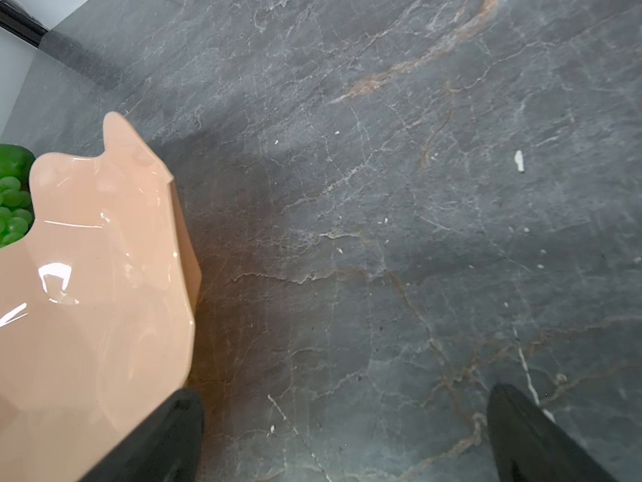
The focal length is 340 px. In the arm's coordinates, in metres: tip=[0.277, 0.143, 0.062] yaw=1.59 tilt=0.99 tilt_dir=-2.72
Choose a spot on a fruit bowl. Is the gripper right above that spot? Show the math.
Fruit bowl: at (78, 302)
Spot straight below the gripper: (408, 390)
Error right in the picture ≈ -0.245 m
Error up in the picture ≈ 0.051 m
Picture right, in the arm's axes = (cos(yaw), sin(yaw)) = (cos(1.59), sin(1.59)) = (-0.019, 1.000)
Picture up, in the arm's axes = (-sin(yaw), cos(yaw)) = (-1.000, -0.019)
Move = error right × picture right + error up × picture up = -0.245 × (-0.019, 1.000) + 0.051 × (-1.000, -0.019) = (-0.046, -0.246) m
New position = tip + move = (0.277, 0.143) + (-0.046, -0.246) = (0.231, -0.103) m
Distance to move = √((-0.046)² + (-0.246)²) = 0.250 m
Lined up (within 0.02 m)? 0.250 ≥ 0.02, so no
